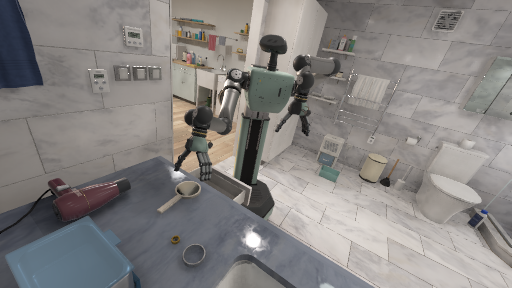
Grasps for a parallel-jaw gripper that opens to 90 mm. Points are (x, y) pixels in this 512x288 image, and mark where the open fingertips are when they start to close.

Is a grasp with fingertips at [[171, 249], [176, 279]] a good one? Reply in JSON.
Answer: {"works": false, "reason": "misses"}

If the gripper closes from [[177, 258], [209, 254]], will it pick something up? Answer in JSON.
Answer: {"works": true}

